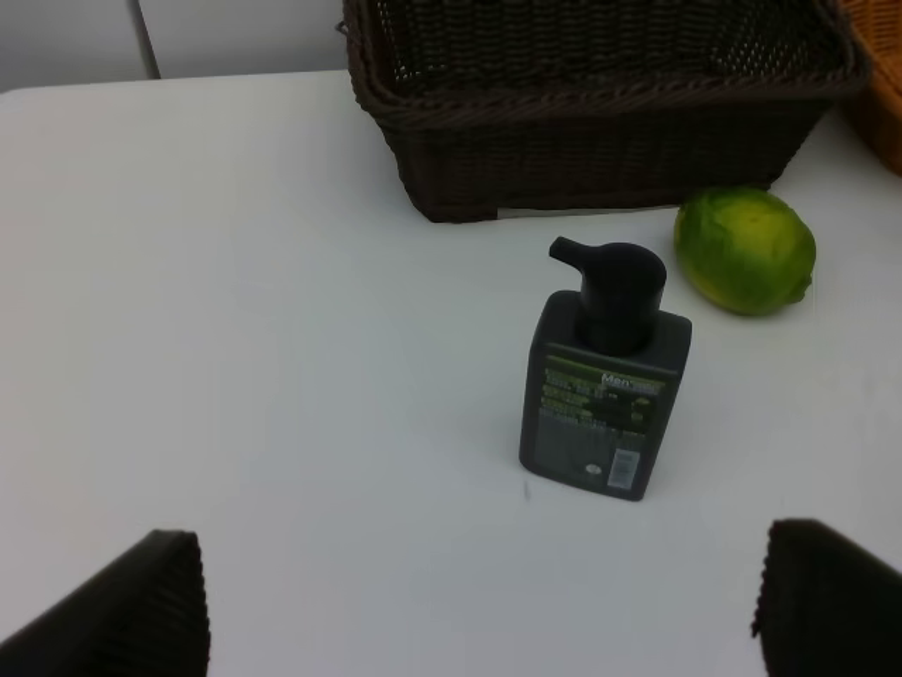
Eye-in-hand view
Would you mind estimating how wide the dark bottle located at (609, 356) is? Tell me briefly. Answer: Roughly 6.1 cm.
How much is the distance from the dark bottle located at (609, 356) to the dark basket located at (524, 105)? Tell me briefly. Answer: Just about 17.4 cm.
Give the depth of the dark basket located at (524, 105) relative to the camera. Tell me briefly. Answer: It's 45.7 cm away.
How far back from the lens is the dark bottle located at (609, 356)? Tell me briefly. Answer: I'd say 34.7 cm.
